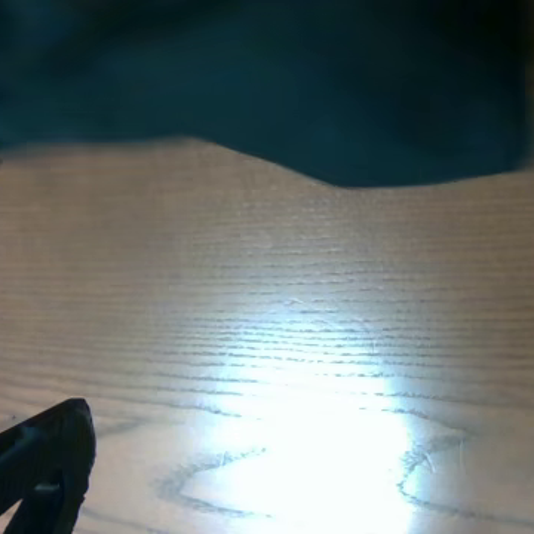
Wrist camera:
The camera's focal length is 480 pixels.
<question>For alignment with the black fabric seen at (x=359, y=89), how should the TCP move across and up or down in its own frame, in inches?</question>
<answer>0.5 in to the right and 2.0 in up</answer>
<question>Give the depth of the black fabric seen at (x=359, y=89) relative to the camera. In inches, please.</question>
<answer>9.4 in</answer>
